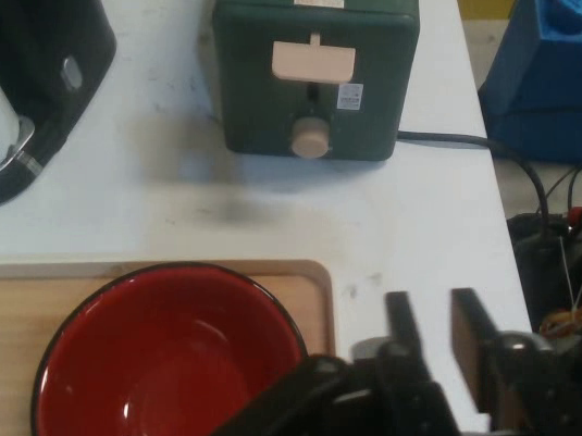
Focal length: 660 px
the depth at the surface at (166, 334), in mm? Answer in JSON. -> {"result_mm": 440}
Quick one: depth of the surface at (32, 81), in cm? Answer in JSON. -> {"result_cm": 48.7}
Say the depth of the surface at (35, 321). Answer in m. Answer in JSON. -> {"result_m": 0.460}
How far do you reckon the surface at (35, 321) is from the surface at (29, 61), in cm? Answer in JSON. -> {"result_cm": 18.1}
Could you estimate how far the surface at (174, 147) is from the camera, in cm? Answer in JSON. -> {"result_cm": 53.4}
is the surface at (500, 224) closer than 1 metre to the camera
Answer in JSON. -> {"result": true}
